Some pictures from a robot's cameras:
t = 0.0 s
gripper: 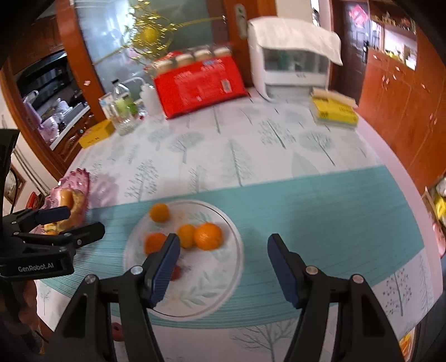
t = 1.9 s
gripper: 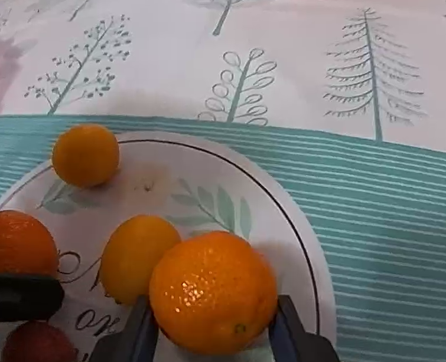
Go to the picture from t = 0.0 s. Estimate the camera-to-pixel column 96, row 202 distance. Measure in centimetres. 33.8
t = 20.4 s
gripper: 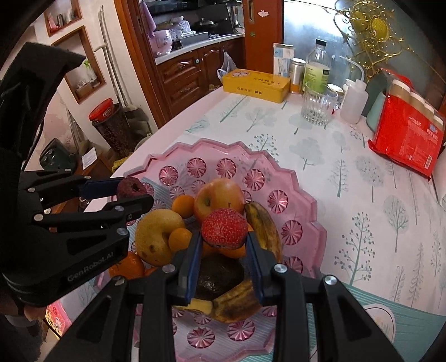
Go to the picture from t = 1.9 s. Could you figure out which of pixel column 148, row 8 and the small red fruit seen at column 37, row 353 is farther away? pixel column 148, row 8
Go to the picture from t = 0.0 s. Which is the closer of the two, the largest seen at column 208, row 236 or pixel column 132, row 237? largest seen at column 208, row 236
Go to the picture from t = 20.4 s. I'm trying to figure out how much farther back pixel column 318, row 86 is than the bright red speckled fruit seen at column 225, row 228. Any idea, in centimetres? 23.4
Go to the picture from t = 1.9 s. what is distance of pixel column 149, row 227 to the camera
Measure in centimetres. 13.3
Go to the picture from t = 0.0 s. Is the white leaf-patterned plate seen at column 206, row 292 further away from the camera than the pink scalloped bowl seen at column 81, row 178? No.
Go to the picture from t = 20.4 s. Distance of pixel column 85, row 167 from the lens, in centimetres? 88.8
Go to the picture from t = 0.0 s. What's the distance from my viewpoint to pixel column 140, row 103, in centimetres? 54.9
